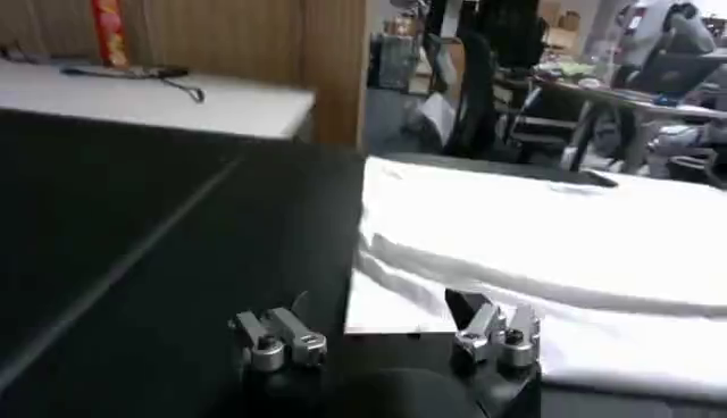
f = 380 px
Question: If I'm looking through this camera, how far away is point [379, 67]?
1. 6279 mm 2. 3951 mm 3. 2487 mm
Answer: 1.

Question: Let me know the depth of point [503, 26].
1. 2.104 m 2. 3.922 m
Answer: 1.

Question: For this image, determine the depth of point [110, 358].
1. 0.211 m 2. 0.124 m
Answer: 1.

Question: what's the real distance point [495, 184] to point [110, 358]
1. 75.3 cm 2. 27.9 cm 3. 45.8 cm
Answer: 3.

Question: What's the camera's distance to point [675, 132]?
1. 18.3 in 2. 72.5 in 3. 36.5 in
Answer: 2.

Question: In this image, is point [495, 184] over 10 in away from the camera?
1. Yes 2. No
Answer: 1.

